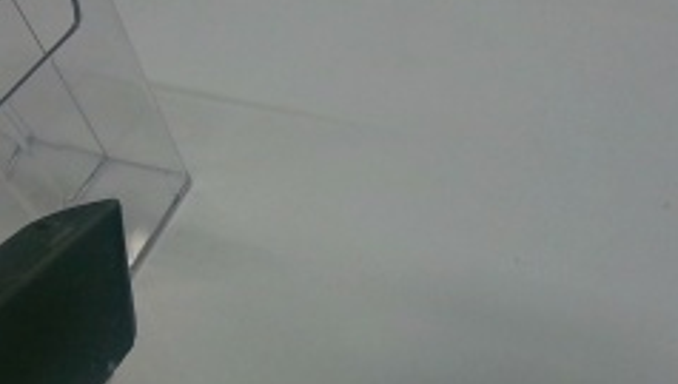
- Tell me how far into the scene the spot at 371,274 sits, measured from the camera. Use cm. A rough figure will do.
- 21 centimetres
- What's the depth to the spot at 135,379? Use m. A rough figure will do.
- 0.20 metres
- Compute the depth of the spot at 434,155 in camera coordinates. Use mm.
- 243 millimetres
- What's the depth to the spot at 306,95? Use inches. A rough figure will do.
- 11 inches
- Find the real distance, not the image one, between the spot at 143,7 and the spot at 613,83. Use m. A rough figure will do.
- 0.24 metres
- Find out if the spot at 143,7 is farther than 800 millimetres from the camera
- No
